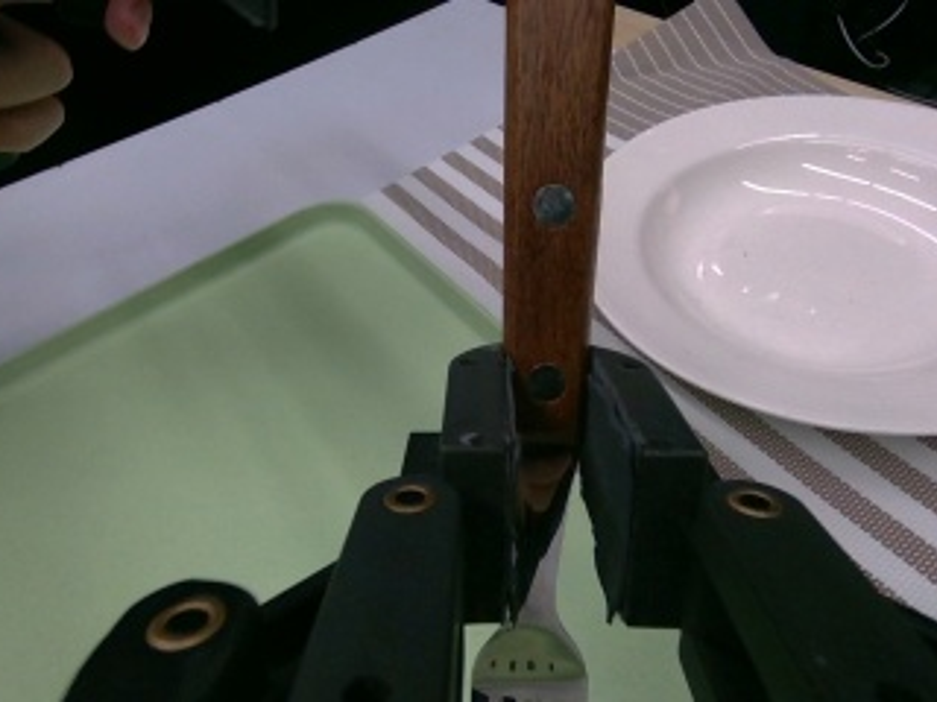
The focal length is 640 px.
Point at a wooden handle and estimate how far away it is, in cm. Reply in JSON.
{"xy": [557, 36], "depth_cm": 7.4}
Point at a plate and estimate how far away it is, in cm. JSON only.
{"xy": [850, 244], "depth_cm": 29.2}
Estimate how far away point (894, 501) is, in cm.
21.8
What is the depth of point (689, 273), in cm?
29.2
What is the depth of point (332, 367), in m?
0.293
